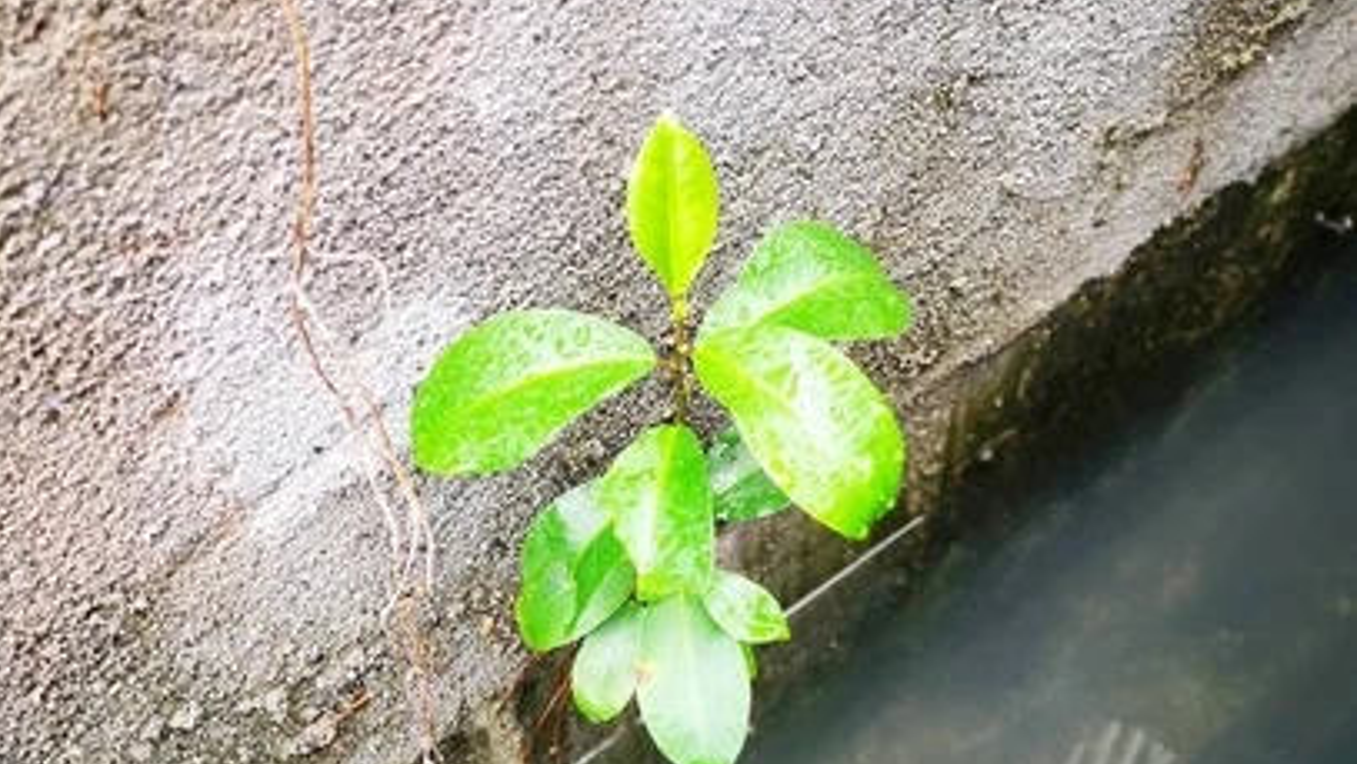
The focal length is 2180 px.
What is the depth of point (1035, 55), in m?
0.782
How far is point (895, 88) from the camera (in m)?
0.746
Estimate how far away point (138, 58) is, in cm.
56.2
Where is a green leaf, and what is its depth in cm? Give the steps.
Position in the image: (518, 385)
Edges: (415, 438), (635, 335)
Apparent size = sqrt((635 - 415)**2 + (438 - 335)**2) = 243 px
Real size ~ 7.0 cm
Distance = focal length * real size / apparent size = 2180 * 7.0 / 243 = 62.8 cm
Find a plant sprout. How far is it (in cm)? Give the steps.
Position in the image: (668, 478)
Edges: (608, 718), (701, 145)
Apparent size = sqrt((701 - 608)**2 + (718 - 145)**2) = 580 px
Real size ~ 17.0 cm
Distance = focal length * real size / apparent size = 2180 * 17.0 / 580 = 63.9 cm
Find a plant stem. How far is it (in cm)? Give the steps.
Position in the image: (681, 358)
Edges: (681, 298), (681, 422)
Apparent size = 422 - 298 = 124 px
Real size ~ 3.9 cm
Distance = focal length * real size / apparent size = 2180 * 3.9 / 124 = 68.6 cm
